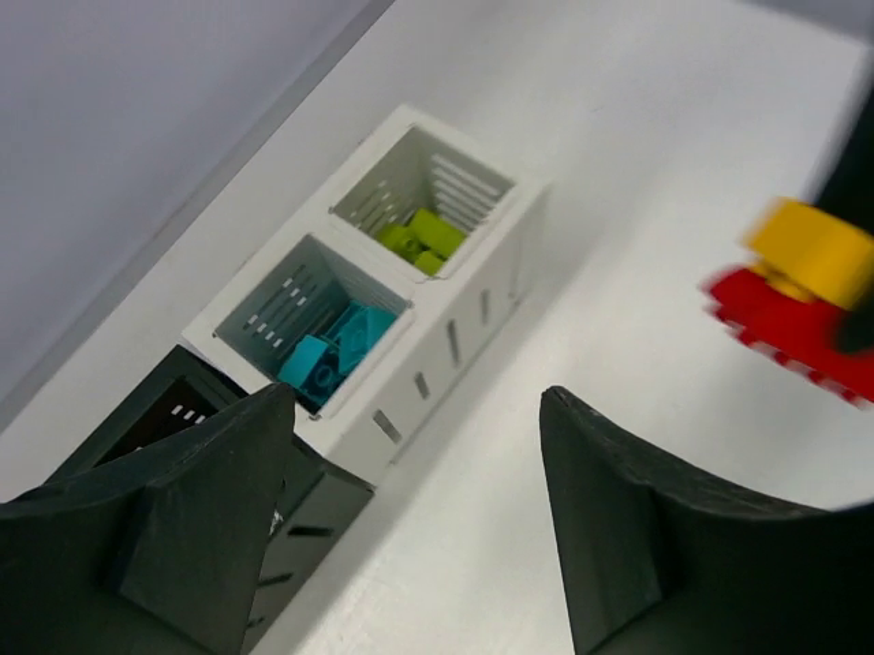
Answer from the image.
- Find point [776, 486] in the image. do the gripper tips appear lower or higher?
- Higher.
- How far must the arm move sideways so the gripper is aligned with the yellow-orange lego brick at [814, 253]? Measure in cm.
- Right: 11.6 cm.
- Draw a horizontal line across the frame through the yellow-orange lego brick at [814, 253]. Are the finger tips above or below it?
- Below.
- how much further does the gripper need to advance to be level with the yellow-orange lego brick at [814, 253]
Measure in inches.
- 1.3 in.
